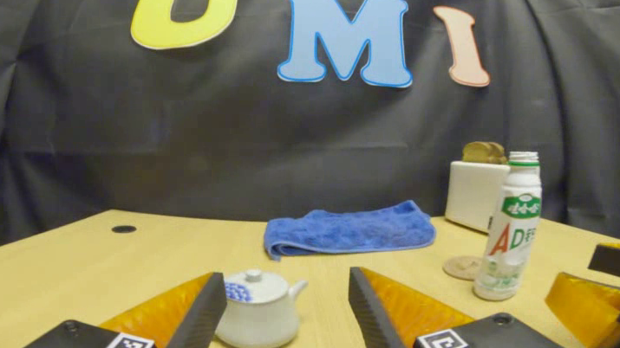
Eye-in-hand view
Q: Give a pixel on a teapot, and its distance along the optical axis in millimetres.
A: 259,311, 198 millimeters
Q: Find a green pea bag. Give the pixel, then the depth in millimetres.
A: Not visible.
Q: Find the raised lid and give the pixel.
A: No raised lid in view.
